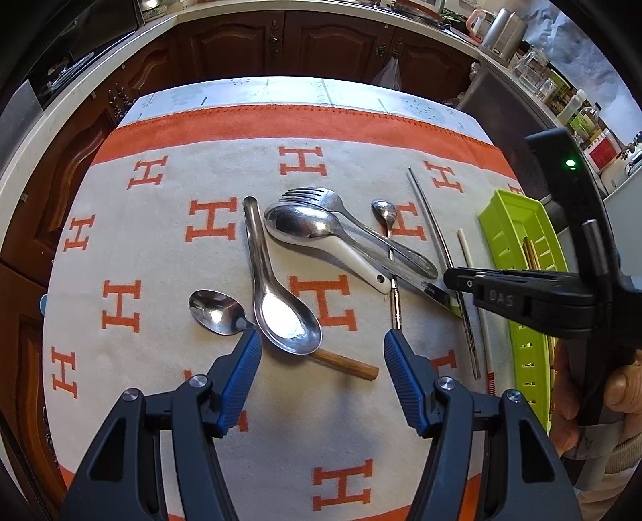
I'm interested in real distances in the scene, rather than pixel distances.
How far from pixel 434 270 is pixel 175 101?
1.371ft

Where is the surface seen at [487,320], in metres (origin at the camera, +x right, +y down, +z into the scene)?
(0.165, 0.048, 0.199)

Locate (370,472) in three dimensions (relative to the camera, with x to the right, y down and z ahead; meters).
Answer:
(0.039, 0.154, 0.140)

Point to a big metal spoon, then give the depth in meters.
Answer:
(281, 309), 0.170 meters

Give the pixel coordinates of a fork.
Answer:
(321, 198)

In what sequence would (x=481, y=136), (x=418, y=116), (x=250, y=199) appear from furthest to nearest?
(x=481, y=136), (x=418, y=116), (x=250, y=199)

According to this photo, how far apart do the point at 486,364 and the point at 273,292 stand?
204 mm

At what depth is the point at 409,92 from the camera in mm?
731

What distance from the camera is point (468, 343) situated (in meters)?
0.187

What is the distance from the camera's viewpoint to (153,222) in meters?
0.188

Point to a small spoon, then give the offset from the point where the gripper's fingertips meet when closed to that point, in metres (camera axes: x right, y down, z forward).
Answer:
(215, 311), offset (-0.074, -0.006, 0.034)

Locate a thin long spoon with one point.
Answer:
[387,217]

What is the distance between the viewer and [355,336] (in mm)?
178

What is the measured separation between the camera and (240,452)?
13.5 centimetres

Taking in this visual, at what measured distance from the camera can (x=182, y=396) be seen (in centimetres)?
6.6

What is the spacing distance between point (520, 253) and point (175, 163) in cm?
36.5

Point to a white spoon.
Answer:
(341, 249)

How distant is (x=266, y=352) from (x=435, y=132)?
36.1 centimetres

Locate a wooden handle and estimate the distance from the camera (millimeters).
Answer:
(349, 365), 162 millimeters

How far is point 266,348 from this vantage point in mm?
166

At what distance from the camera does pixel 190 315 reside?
0.166 meters

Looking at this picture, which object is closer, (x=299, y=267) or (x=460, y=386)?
(x=460, y=386)

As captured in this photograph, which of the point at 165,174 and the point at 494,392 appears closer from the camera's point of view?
the point at 494,392
